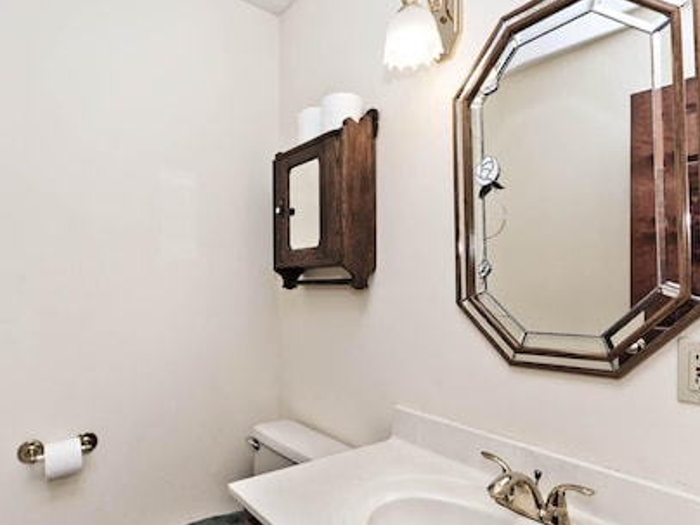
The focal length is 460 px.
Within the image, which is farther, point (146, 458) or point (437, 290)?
point (146, 458)

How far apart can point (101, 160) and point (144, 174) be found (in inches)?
5.4

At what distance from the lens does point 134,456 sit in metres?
1.45

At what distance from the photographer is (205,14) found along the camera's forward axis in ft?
5.55

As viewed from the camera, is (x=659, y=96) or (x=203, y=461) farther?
(x=203, y=461)

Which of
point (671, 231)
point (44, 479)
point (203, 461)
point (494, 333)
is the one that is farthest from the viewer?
point (203, 461)

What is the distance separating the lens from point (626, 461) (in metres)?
0.88

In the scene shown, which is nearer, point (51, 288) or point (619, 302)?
point (619, 302)

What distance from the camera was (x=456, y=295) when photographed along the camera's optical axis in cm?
116

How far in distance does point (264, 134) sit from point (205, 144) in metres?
0.26

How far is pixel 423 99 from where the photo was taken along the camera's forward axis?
128 cm

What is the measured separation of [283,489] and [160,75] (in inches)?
54.8

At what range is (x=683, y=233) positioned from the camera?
2.70 feet

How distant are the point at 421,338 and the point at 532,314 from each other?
312mm

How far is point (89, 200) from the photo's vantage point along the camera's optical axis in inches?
55.1

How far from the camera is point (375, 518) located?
89cm

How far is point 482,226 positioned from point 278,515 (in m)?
0.78

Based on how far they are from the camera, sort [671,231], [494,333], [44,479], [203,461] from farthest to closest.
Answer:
1. [203,461]
2. [44,479]
3. [494,333]
4. [671,231]

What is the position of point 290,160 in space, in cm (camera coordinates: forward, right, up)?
(159, -21, 35)

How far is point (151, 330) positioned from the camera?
150 cm

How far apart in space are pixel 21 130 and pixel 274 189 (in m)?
0.79

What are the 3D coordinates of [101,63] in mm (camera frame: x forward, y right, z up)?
(1450, -807, 638)

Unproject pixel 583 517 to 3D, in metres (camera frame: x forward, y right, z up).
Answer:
(0.89, 0.44, -0.49)
